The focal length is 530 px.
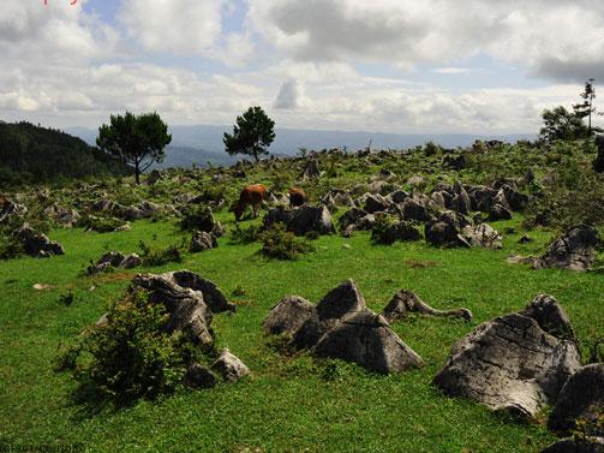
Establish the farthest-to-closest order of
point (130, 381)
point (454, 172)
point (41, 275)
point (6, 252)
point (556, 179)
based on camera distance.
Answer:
point (454, 172) → point (556, 179) → point (6, 252) → point (41, 275) → point (130, 381)

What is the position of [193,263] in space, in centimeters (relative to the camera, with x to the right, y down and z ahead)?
(-738, 255, 3624)

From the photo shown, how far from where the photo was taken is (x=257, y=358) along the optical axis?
65.7ft

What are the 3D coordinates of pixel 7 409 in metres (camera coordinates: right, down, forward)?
(-9.55, 5.93, 17.44)

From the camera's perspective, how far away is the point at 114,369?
713 inches

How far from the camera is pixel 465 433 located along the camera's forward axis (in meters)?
14.4

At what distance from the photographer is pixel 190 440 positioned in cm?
1481

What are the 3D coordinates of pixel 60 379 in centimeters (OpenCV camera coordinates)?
(-878, 555, 1947)

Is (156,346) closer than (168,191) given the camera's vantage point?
Yes

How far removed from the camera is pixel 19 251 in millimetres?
42439

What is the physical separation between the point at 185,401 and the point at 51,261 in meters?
27.3

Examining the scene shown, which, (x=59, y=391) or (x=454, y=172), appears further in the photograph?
(x=454, y=172)

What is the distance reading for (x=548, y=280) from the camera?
27.1m

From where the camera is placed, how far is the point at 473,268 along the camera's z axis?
3071 centimetres

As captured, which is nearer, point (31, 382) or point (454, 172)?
point (31, 382)

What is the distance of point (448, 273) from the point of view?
29920 millimetres

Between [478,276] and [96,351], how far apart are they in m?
20.0

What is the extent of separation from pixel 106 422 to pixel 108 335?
318 centimetres

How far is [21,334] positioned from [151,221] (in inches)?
1196

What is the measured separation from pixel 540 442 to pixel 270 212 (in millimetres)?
33393

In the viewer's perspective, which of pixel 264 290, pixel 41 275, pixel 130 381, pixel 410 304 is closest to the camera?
pixel 130 381

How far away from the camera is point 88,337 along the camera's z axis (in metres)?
20.9

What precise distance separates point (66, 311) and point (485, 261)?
24.1m
